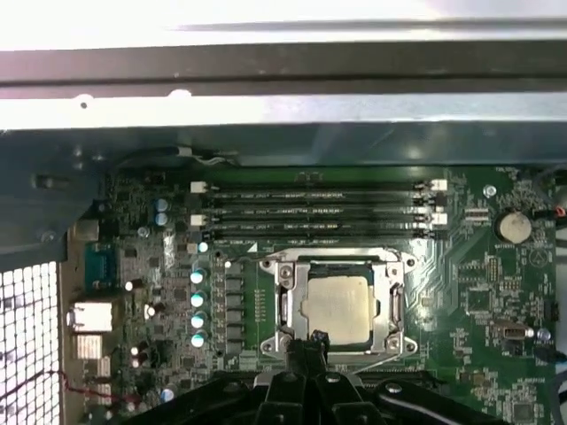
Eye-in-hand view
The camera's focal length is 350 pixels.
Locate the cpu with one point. column 336, row 307
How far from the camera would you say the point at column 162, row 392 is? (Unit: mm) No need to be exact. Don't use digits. two hundred thirty millimetres
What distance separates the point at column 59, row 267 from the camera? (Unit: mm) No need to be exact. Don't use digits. two hundred millimetres
